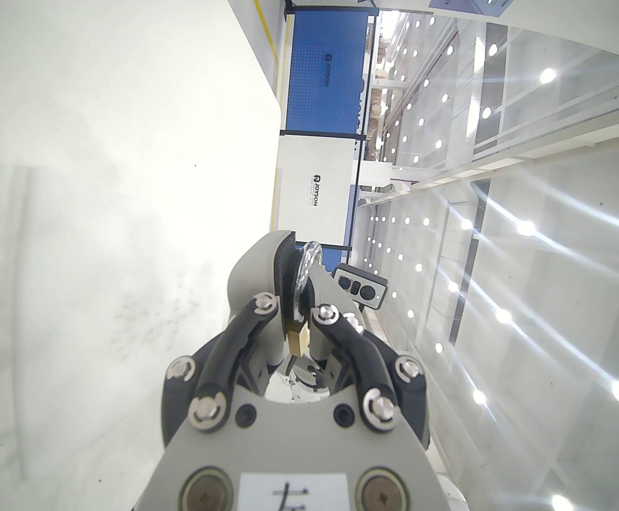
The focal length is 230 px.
Prompt: I need to know which is nearer the camera, the point at (549,152) or the point at (127,196).
Response: point at (127,196)

Prompt: What distance separates the point at (409,44) from the camera? (Unit: m)
Response: 4.74

Prompt: For this image, determine the depth of the point at (292,409). (Unit: m)
Response: 0.06

Prompt: Compared with the point at (483,371), is the point at (440,212) closer to the camera? (yes/no)
Response: No

Prompt: How far back from the lens is the point at (406,298)? (Unit: m)
Response: 6.14

Prompt: How far apart, point to point, are the point at (483,371) and the point at (440,212)? (Unit: m)
Response: 3.23

